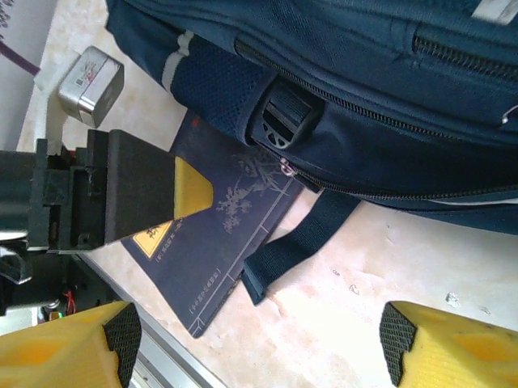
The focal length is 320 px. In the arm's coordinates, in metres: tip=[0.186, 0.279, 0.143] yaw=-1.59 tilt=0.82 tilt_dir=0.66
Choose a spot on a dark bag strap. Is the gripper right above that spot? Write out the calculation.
Dark bag strap: pixel (273, 259)
Going straight down, the gripper lands at: (376, 278)
Offset right in the picture ≈ -0.065 m
Offset up in the picture ≈ 0.012 m
Picture right, in the arm's axes = (cos(yaw), sin(yaw)) = (cos(-1.59), sin(-1.59)) = (-0.019, -1.000)
Picture up, in the arm's axes = (-sin(yaw), cos(yaw)) = (1.000, -0.019)
Move = offset right · picture right + offset up · picture up = -0.065 · (-0.019, -1.000) + 0.012 · (1.000, -0.019) = (0.013, 0.065) m
Target = tip + move = (0.186, 0.279) + (0.013, 0.065) = (0.199, 0.344) m
Length of the move = √(0.013² + 0.065²) = 0.066 m
Lined up (within 0.02 m)? 0.066 ≥ 0.02, so no
